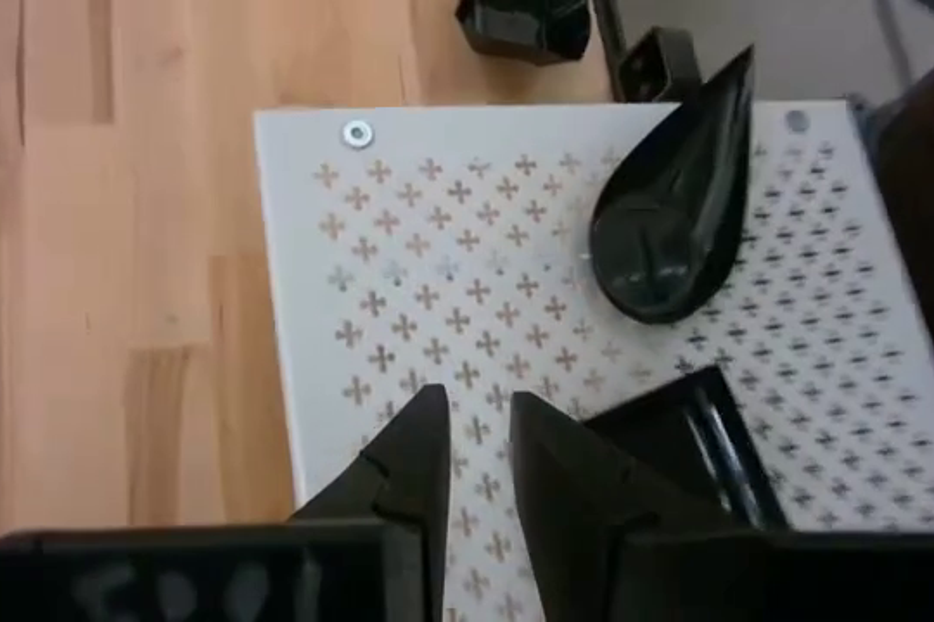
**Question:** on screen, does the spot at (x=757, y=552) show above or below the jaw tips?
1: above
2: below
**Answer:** 2

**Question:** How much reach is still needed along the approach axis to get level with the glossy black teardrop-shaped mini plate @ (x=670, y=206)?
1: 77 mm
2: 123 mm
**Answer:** 1

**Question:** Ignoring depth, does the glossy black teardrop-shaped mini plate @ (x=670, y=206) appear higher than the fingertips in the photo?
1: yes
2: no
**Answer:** 1

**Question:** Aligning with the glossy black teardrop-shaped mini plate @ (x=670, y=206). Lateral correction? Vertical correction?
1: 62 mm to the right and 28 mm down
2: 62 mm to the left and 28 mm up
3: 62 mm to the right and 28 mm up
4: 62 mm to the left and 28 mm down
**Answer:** 3

